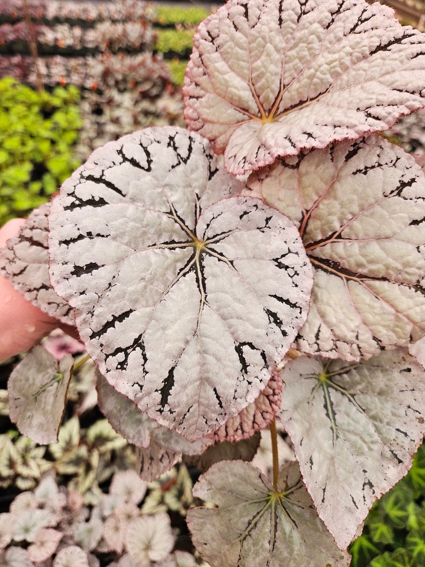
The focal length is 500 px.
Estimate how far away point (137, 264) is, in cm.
22.8
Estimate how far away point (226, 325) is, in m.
0.231
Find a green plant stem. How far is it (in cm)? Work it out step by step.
Location: (274, 452)
Endpoints: (273, 419), (276, 490)
Span in the image = sqrt((276 - 273)**2 + (490 - 419)**2) = 71 px
True span ~ 4.2 cm
Distance = focal length * true span / span in the image = 500 * 4.2 / 71 = 29.6 cm
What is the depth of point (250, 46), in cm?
25.3
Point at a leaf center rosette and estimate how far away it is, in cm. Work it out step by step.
Location: (176, 277)
Endpoints: (110, 143), (240, 410)
Span in the image = sqrt((240 - 110)**2 + (410 - 143)**2) = 297 px
True span ~ 13.5 cm
Distance = focal length * true span / span in the image = 500 * 13.5 / 297 = 22.7 cm
